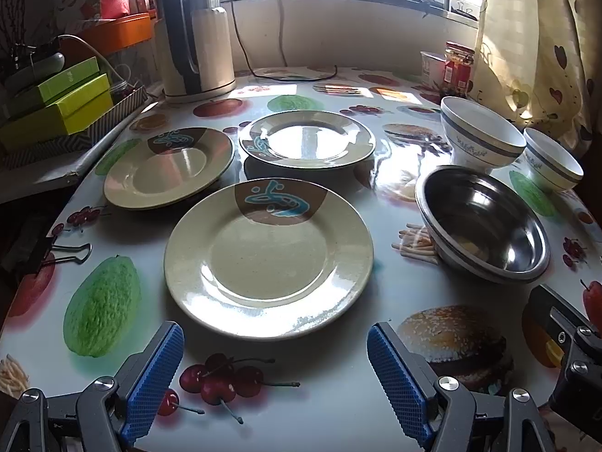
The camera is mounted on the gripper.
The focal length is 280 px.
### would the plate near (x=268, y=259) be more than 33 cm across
no

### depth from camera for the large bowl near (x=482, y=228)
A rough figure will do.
approximately 20 cm

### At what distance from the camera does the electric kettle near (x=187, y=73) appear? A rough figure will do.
approximately 38 cm

